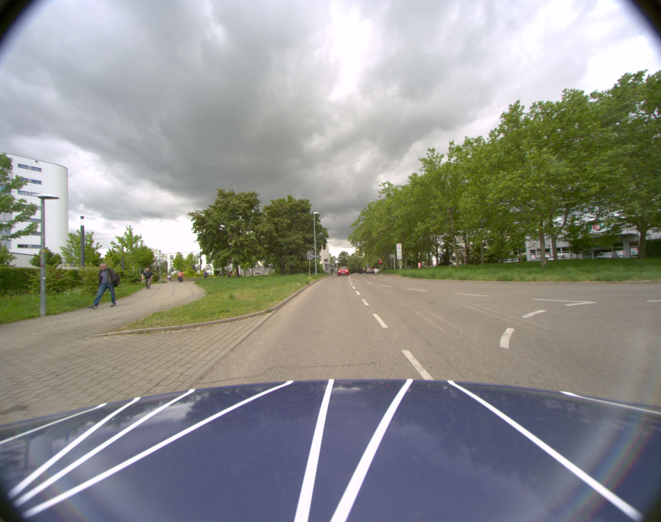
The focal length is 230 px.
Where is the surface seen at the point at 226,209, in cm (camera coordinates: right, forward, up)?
(-1074, 2358, 547)

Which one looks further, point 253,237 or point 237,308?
point 253,237

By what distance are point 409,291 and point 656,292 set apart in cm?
1019

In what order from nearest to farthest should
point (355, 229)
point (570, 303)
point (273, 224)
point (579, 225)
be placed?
point (570, 303)
point (273, 224)
point (579, 225)
point (355, 229)

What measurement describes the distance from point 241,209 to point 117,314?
16.5 meters

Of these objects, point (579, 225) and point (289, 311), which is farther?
point (579, 225)

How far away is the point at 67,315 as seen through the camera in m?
8.26

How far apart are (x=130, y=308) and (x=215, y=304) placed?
3396 mm

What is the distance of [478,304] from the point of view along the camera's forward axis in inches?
339

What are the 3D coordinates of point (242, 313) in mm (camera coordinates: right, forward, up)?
(-2657, 6913, -1470)

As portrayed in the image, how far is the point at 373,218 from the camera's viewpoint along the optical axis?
39.2 m

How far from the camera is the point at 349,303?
9.49 metres

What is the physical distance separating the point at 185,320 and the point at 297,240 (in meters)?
23.0

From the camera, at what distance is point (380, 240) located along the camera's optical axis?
42.4 meters

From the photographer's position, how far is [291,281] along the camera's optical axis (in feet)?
56.5

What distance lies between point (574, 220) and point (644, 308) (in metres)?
37.0

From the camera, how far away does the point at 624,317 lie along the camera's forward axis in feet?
20.9

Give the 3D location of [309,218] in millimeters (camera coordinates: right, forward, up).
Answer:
(-2902, 30197, 5825)

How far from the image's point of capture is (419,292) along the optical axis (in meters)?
12.3

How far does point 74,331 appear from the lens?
608 centimetres

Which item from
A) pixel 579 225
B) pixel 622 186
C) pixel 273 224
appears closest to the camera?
pixel 622 186

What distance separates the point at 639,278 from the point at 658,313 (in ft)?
30.8
